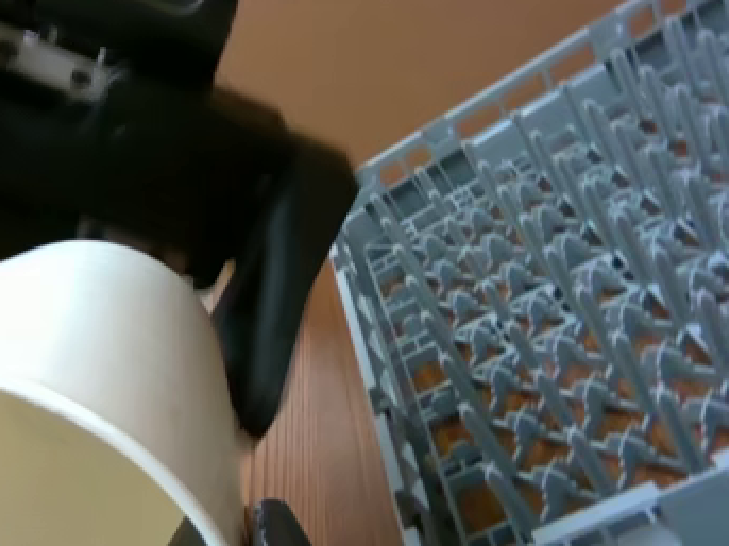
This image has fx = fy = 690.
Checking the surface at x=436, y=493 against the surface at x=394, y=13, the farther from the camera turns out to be the surface at x=394, y=13.
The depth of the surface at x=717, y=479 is 37.1 cm.
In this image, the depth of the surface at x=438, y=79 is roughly 85.5 cm.
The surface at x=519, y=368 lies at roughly 57.7 cm from the camera.
